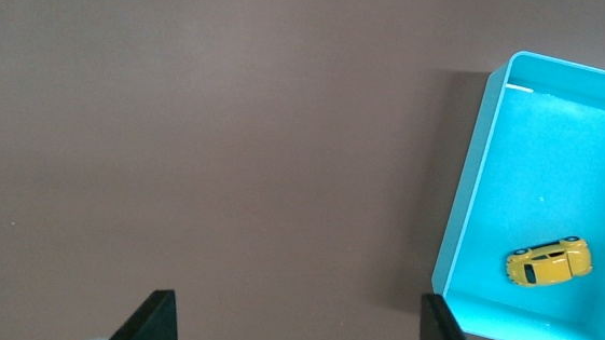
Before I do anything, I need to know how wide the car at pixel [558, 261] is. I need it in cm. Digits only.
5.0
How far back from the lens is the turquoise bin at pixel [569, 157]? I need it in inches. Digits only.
21.7
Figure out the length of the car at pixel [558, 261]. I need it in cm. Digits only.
10.5
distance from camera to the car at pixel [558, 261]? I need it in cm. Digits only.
52.9
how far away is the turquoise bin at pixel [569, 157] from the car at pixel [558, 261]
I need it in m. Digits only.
0.138
